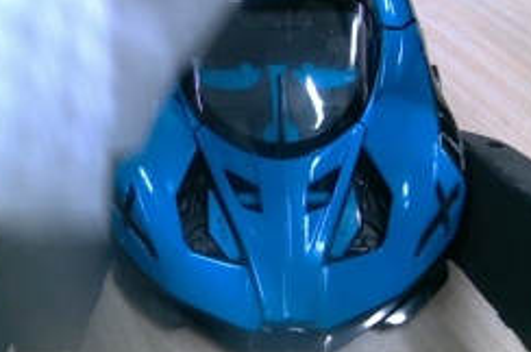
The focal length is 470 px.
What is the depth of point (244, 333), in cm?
7.7
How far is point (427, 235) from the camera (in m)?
0.073
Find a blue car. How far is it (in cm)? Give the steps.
Location: (290, 190)
Edge pixels: (199, 57), (458, 217)
Span in the image = sqrt((458 - 199)^2 + (217 - 57)^2) = 304 px
Physical span: about 5.1 cm
Distance from the camera = focal length * physical span / span in the image = 470 * 5.1 / 304 = 7.9 cm
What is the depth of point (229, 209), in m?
0.075
